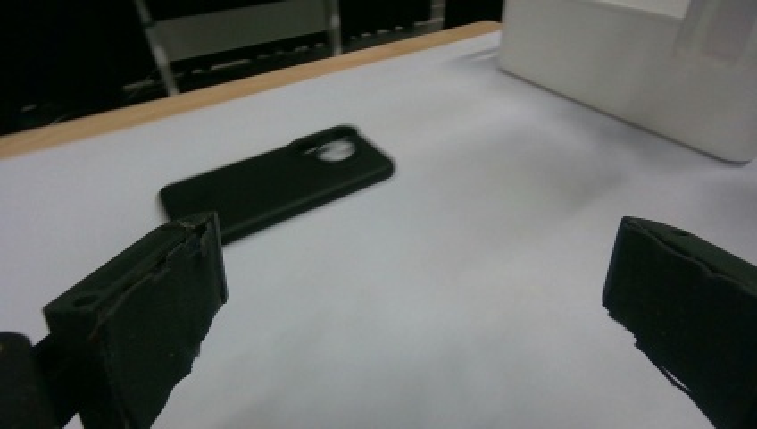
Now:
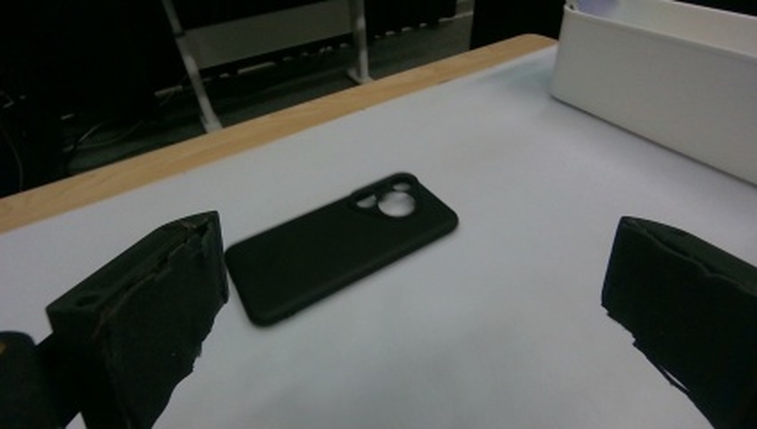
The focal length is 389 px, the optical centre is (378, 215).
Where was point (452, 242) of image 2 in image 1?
[387, 185]
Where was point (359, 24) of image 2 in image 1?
[334, 22]
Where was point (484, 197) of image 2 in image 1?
[423, 149]
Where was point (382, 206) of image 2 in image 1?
[322, 153]
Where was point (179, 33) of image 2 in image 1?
[148, 23]
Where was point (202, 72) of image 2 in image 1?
[173, 65]
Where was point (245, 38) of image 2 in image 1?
[217, 31]
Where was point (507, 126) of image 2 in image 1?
[454, 91]
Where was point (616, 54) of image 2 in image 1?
[552, 22]
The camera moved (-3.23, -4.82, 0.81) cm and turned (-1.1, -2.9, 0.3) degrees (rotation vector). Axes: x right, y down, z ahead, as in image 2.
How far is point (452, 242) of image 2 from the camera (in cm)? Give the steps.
Same point in image 1: (387, 185)
Lens distortion: small
Corrected for the turn = (387, 185) rotated by (1.1, 2.9, -0.3) degrees = (407, 177)
Shift in y = 177 - 242 = -65 px
Pixels from centre = 177 - 215 = -38 px
Depth = (focal length * move down - pixels from centre * move ahead) / shift = (389 * (-4.82) - (-38) * 0.81) / (-65) = (-1874.98 - (-30.78)) / (-65) = -1844.2 / (-65) = 28.4 cm
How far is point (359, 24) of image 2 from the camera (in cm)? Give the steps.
Same point in image 1: (334, 22)
Lens distortion: small
Corrected for the turn = (334, 22) rotated by (1.1, 2.9, -0.3) degrees = (352, 14)
Shift in y = 14 - 24 = -10 px
Pixels from centre = 14 - 215 = -201 px
Depth = (focal length * move down - pixels from centre * move ahead) / shift = (389 * (-4.82) - (-201) * 0.81) / (-10) = (-1874.98 - (-162.81)) / (-10) = -1712.17 / (-10) = 171.2 cm
